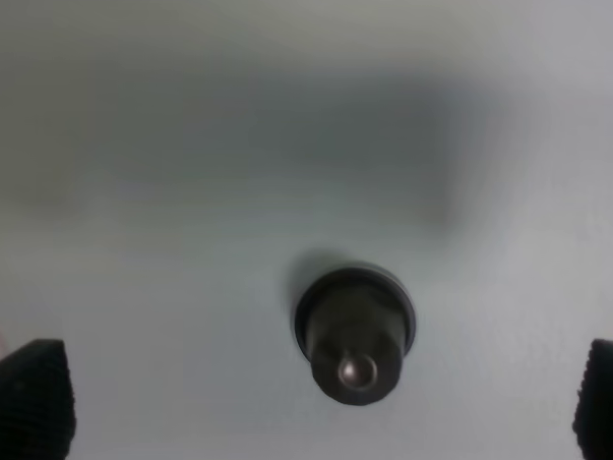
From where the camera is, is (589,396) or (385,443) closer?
(589,396)

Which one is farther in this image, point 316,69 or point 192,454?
point 192,454

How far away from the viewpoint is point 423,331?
7.09 inches

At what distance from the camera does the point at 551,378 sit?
183 millimetres

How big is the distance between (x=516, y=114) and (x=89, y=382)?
14.5 cm

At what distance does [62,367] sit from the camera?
11.5 cm

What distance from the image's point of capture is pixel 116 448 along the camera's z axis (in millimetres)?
192

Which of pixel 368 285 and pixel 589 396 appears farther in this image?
pixel 368 285

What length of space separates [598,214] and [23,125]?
15.9cm

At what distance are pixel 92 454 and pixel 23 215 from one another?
0.076 meters

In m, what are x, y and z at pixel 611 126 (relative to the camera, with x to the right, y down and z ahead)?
(0.081, -0.027, 0.164)

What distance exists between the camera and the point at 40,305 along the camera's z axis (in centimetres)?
18.3

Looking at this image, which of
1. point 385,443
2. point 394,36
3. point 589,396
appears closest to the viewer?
point 589,396

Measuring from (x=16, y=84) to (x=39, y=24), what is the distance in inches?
0.67

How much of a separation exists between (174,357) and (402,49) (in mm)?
110

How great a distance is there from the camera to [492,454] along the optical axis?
0.620 ft

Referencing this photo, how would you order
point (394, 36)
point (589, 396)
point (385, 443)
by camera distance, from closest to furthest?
point (589, 396)
point (394, 36)
point (385, 443)

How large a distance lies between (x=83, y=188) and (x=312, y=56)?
0.074 m

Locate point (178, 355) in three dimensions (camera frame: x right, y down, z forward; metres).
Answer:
(-0.038, 0.038, 0.187)

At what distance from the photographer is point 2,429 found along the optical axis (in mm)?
95

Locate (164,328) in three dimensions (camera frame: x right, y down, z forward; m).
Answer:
(-0.042, 0.029, 0.185)

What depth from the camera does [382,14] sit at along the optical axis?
0.159 m

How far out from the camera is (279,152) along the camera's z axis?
6.76 inches
